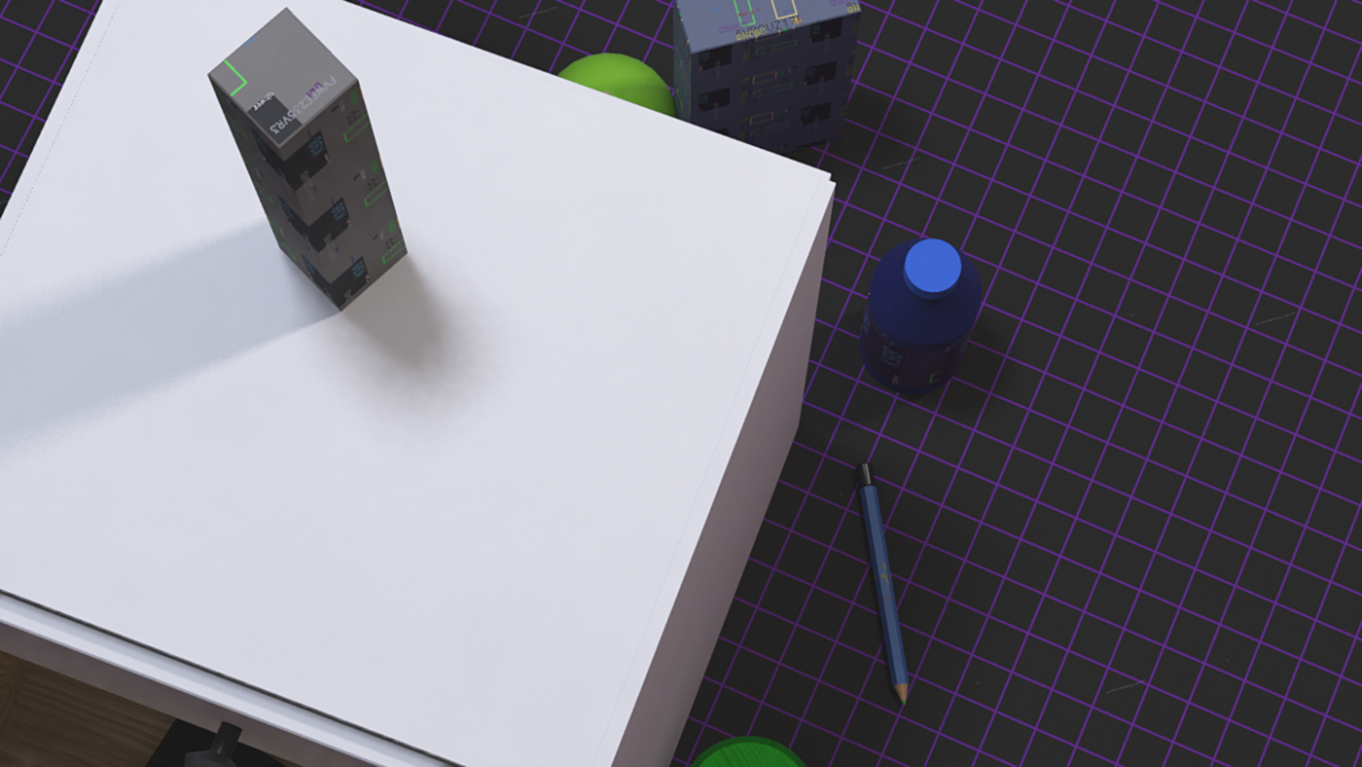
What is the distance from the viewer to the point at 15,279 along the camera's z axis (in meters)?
1.26

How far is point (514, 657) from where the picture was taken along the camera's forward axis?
121.5 centimetres

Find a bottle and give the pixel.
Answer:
(919, 315)

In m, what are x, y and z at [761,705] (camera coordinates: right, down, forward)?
(0.045, 0.182, 1.627)

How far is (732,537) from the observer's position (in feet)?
4.74

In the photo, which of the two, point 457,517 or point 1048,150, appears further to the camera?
point 1048,150

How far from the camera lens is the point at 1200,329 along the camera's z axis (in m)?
1.69

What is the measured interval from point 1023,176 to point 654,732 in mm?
485

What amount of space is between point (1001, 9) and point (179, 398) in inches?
27.01

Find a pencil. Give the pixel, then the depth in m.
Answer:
[882,579], 1.638 m

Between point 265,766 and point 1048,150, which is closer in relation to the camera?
point 265,766

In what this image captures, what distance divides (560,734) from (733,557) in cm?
31.7

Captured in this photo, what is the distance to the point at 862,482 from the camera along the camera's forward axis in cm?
165.4

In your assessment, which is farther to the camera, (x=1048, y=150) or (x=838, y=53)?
(x=1048, y=150)

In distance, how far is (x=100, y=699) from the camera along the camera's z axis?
148.1 centimetres

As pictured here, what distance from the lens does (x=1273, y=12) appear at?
1743 mm

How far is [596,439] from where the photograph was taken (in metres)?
1.24

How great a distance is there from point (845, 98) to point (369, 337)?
486 millimetres

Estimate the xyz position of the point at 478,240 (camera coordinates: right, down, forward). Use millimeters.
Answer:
(-89, -63, 1266)
